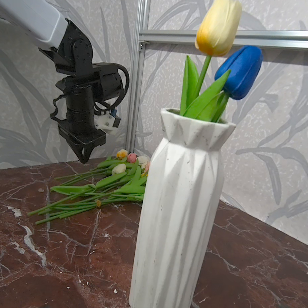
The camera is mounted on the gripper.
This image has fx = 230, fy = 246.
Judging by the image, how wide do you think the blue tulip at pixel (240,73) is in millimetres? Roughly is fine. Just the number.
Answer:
30
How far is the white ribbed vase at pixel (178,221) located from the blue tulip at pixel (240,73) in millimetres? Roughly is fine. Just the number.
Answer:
135
